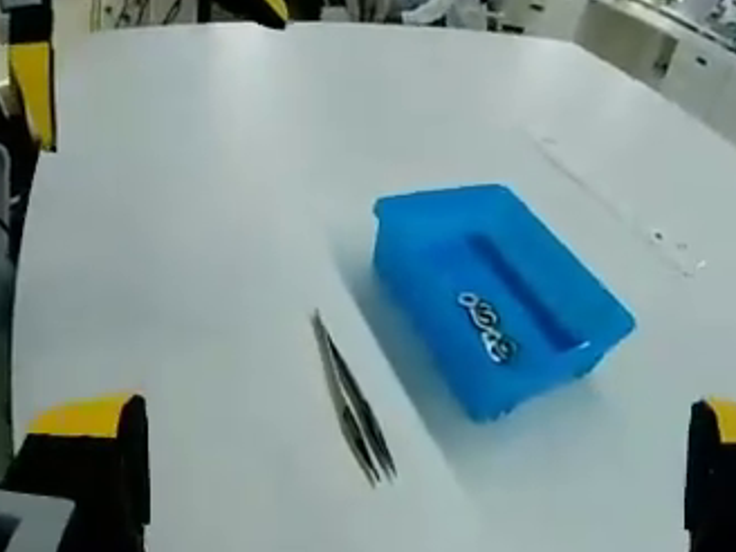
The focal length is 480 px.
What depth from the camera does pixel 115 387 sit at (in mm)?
249

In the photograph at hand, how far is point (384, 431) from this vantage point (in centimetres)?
26.4

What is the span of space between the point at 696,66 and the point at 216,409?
285.1 centimetres

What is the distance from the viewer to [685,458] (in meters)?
0.259

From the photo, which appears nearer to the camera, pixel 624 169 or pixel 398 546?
pixel 398 546

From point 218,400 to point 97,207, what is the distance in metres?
0.207

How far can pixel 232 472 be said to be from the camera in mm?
230

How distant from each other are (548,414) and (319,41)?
0.679 m

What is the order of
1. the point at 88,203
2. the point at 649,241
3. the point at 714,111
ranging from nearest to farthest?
the point at 88,203
the point at 649,241
the point at 714,111

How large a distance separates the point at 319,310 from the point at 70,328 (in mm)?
172

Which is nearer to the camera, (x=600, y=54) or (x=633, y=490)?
(x=633, y=490)

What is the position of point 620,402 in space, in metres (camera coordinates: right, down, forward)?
(0.173, 0.097, 0.294)

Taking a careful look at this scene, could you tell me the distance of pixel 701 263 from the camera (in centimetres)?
43.1

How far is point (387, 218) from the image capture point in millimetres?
320

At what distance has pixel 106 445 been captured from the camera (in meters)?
0.083

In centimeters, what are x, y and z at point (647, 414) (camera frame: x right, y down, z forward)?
(19.3, 10.8, 28.8)

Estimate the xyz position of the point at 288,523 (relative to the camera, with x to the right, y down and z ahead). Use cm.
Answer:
(-4.3, 12.7, 21.5)

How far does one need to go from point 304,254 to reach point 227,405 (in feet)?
0.453

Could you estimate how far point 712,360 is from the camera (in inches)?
12.95

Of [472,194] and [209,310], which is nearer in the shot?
[209,310]

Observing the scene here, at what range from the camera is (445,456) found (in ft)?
0.842

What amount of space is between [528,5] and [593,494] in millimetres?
4033

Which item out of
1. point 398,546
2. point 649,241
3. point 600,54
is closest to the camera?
point 398,546
